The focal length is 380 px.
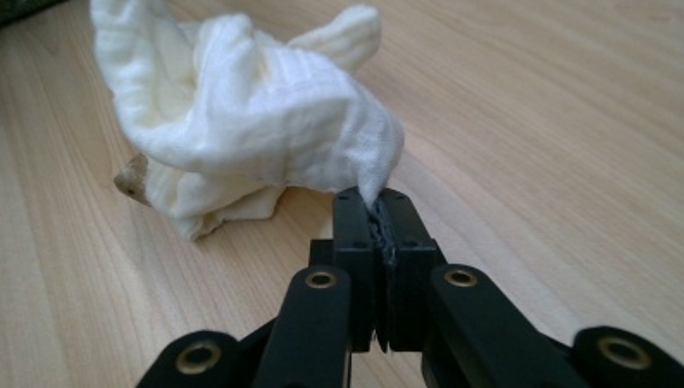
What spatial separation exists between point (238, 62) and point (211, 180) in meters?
0.039

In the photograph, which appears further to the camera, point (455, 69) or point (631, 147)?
point (455, 69)

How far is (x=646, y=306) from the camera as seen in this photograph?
13.3 centimetres

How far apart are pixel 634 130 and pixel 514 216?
3.03 inches

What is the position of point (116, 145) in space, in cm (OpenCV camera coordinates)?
(-12.2, -2.6, 19.9)

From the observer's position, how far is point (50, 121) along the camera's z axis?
215mm

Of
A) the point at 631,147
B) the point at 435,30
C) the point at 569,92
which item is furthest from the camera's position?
the point at 435,30

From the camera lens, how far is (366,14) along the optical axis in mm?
160

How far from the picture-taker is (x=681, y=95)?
182mm

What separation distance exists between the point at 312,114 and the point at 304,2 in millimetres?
193

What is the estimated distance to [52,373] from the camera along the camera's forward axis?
138mm

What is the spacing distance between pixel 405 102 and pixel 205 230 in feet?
0.385

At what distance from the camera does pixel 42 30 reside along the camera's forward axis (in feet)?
0.887

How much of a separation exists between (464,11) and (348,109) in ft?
0.575

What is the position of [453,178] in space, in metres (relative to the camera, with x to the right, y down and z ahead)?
(0.050, -0.007, 0.168)

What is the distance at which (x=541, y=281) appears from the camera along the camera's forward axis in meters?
0.140

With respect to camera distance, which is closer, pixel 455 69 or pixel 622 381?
pixel 622 381

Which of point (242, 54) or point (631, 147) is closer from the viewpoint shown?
point (242, 54)

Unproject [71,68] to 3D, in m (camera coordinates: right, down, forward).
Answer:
(-0.178, -0.083, 0.241)

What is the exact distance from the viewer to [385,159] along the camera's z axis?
0.110 m

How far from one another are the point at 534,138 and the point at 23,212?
0.250 metres

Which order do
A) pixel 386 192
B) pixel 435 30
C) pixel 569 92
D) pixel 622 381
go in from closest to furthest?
pixel 622 381 < pixel 386 192 < pixel 569 92 < pixel 435 30

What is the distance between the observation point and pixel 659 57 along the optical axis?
196 millimetres
